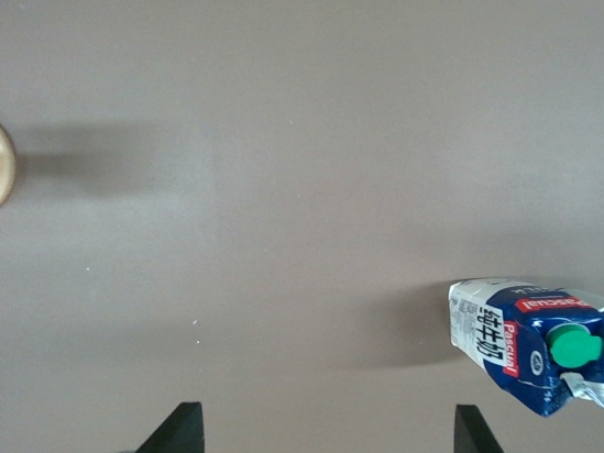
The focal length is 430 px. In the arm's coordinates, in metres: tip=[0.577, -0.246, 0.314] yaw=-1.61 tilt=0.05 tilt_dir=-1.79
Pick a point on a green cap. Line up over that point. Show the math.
Green cap: pixel (573, 346)
Spot straight below the gripper: (331, 295)
Gap right in the picture ≈ 0.174 m
Gap up in the picture ≈ -0.011 m
Picture right, in the arm's axes = (cos(yaw), sin(yaw)) = (cos(-1.61), sin(-1.61)) = (-0.039, -0.999)
Picture up, in the arm's axes = (-sin(yaw), cos(yaw)) = (0.999, -0.039)
Move = gap right * picture right + gap up * picture up = 0.174 * (-0.039, -0.999) + (-0.011) * (0.999, -0.039) = (-0.018, -0.173) m
Target = tip + move = (0.577, -0.246) + (-0.018, -0.173) = (0.559, -0.419) m
Distance to move = sqrt((-0.018)^2 + (-0.173)^2) = 0.174 m
Lined up to begin with (within 0.02 m)? 0.174 >= 0.02, so no
